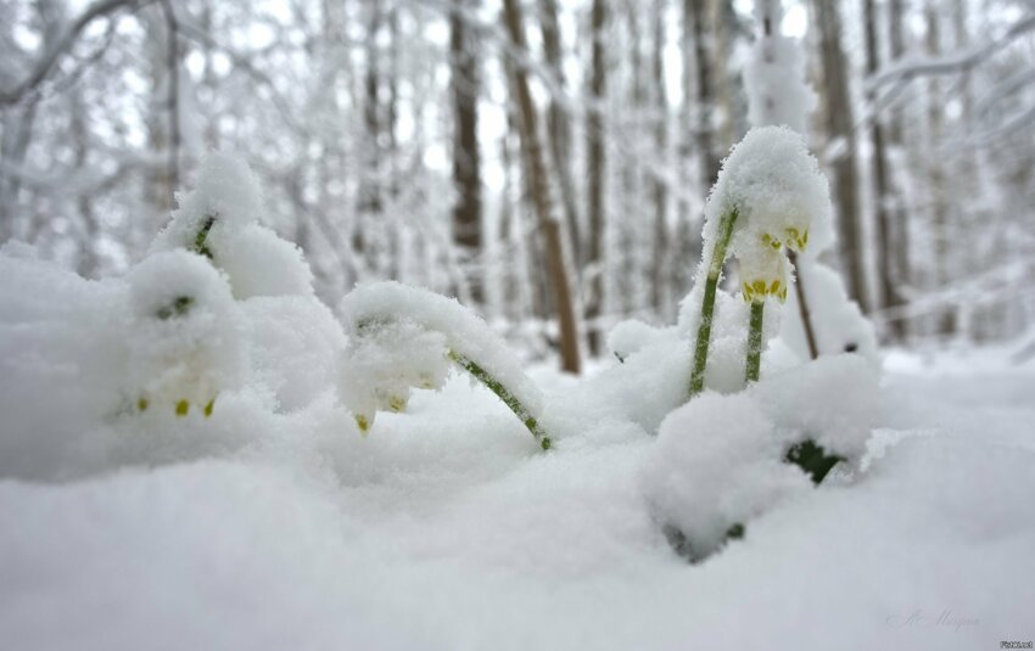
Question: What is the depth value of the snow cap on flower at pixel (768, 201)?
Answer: The snow cap on flower at pixel (768, 201) sits 15 cm from the camera.

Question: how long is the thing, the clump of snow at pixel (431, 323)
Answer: Along its longest axis, the clump of snow at pixel (431, 323) measures 5 cm.

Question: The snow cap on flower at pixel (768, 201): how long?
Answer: The object referred to as the snow cap on flower at pixel (768, 201) is roughly 4 cm long.

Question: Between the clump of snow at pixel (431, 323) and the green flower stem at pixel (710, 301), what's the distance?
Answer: The distance of the clump of snow at pixel (431, 323) from the green flower stem at pixel (710, 301) is about 6 cm.

